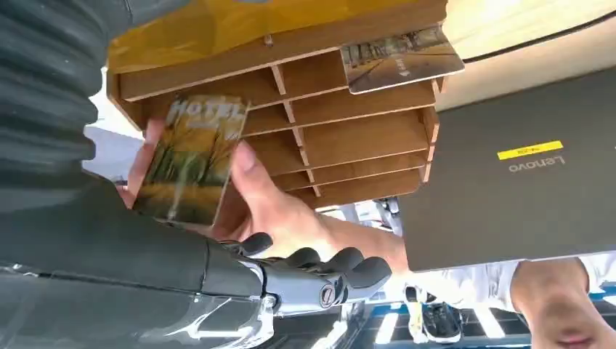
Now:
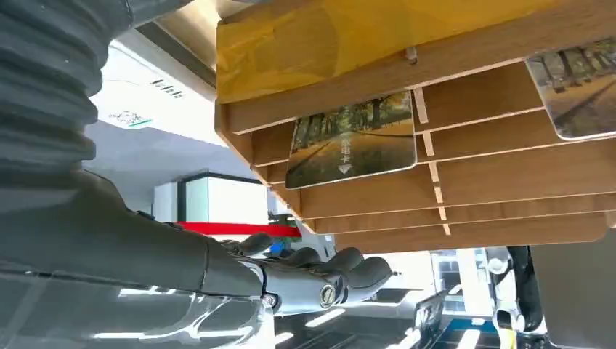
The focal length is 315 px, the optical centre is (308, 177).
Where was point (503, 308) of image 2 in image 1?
[410, 284]
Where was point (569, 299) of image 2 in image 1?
[419, 239]
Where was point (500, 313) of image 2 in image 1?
[407, 290]
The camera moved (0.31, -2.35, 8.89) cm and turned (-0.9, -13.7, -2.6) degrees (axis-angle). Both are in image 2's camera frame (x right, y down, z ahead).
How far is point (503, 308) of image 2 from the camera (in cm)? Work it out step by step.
In image 1: (410, 284)
Lens distortion: small
Corrected for the turn = (410, 284) rotated by (0.9, 13.7, 2.6) degrees = (495, 297)
Shift in y = 297 − 308 = -11 px
Pixels from centre = 297 − 177 = 120 px
Depth = (focal length × move down − pixels from centre × move ahead) ÷ shift = (315 × (-2.35) − 120 × 8.89) ÷ (-11) = (-740.25 − 1066.8) ÷ (-11) = -1807.05 ÷ (-11) = 164.3 cm
